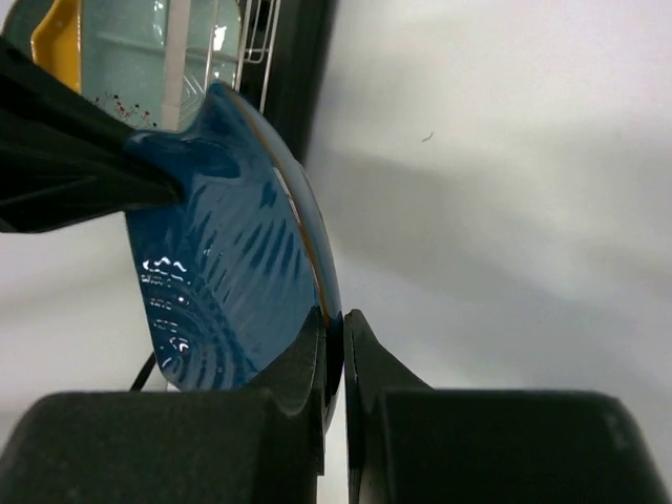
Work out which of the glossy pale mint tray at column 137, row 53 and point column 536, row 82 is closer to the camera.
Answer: It looks like point column 536, row 82 is nearer.
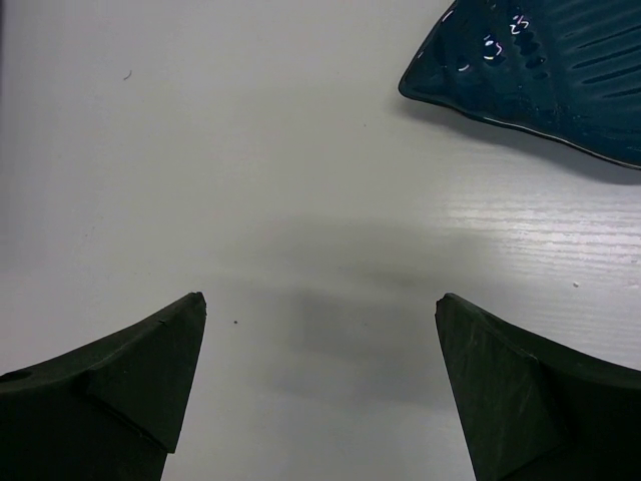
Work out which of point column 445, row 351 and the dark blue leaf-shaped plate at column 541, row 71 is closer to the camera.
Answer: It looks like point column 445, row 351 is nearer.
